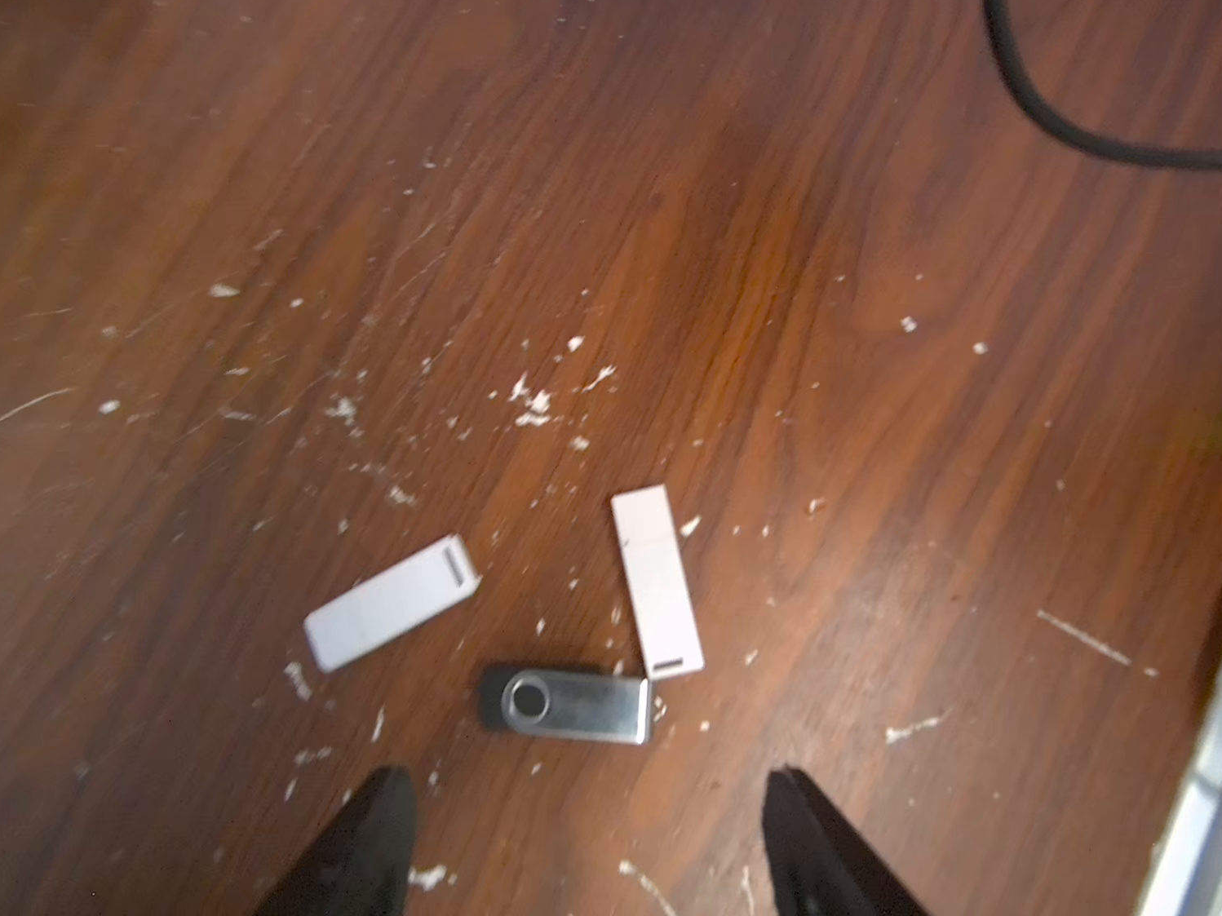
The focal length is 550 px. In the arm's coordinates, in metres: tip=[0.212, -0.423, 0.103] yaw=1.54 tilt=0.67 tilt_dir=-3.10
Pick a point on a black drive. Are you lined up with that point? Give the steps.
Black drive: pixel (572, 705)
Where the gripper would land, going straight down: (606, 682)
Gap right in the image: about -0.011 m
Gap up in the image: about -0.006 m
Image right, in the arm's axes = (cos(yaw), sin(yaw)) = (cos(1.54), sin(1.54)) = (0.031, 1.000)
Image up, in the arm's axes = (-sin(yaw), cos(yaw)) = (-1.000, 0.031)
Move = gap right * image right + gap up * image up = -0.011 * (0.031, 1.000) + (-0.006) * (-1.000, 0.031) = (0.006, -0.011) m
New position = tip + move = (0.212, -0.423) + (0.006, -0.011) = (0.218, -0.434) m
Distance to move = sqrt(0.006^2 + (-0.011)^2) = 0.013 m
Lined up (within 0.02 m)? 0.013 < 0.02, so yes
